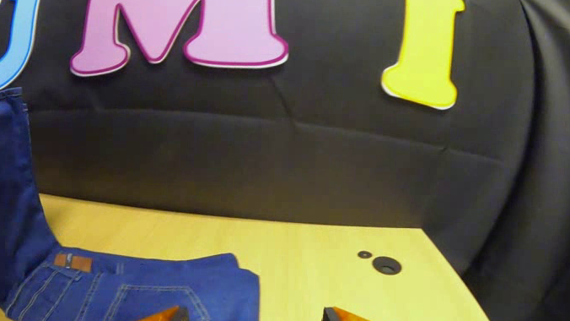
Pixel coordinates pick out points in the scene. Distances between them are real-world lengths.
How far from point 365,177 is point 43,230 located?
57.0cm

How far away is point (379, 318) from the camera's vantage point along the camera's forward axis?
299 mm

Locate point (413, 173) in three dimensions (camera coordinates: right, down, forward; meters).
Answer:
(0.254, 0.021, 0.489)

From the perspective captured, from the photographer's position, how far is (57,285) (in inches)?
8.98

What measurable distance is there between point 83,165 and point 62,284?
0.338 meters

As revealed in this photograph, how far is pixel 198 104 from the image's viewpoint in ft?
1.415

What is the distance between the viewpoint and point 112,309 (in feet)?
0.758

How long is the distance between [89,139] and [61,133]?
0.267ft

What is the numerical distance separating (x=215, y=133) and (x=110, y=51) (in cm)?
26.3

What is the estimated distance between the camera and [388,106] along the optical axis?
1.422 feet

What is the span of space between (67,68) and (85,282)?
1.447 feet

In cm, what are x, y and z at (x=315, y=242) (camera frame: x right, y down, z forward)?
(6.2, 17.6, 49.2)

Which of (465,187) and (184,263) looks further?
(465,187)

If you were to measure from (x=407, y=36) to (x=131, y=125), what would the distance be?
52.0cm

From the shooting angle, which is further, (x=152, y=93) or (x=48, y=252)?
(x=152, y=93)

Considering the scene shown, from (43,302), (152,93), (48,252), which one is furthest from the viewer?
(152,93)

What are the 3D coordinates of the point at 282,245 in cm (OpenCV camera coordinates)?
(-0.1, 17.7, 47.7)

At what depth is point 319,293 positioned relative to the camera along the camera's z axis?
35.4cm

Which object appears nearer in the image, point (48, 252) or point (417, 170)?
point (48, 252)

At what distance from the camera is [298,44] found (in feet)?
1.278

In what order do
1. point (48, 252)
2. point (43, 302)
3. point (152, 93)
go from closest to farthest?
1. point (43, 302)
2. point (48, 252)
3. point (152, 93)

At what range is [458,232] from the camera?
1.787 feet

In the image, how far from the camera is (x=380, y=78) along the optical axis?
0.413 metres
